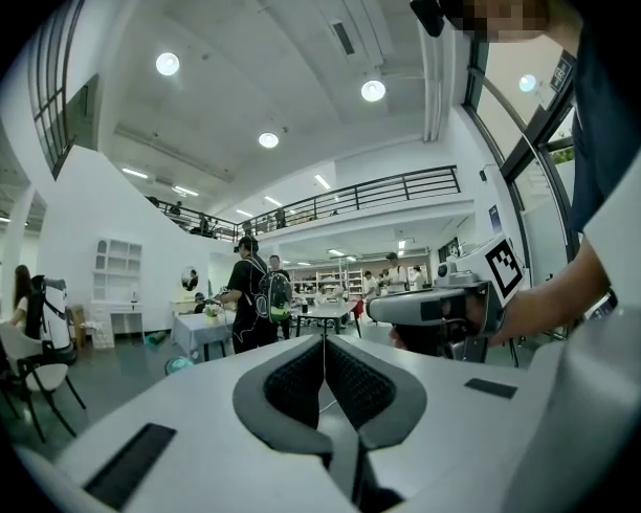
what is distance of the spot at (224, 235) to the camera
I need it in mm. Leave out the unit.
6508

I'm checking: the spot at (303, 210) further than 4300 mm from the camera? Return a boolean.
true

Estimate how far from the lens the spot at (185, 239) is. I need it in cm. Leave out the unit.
355.9

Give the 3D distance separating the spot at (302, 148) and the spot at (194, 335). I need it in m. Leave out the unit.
6.549

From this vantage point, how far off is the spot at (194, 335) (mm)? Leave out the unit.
1148

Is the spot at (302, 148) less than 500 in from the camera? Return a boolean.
true

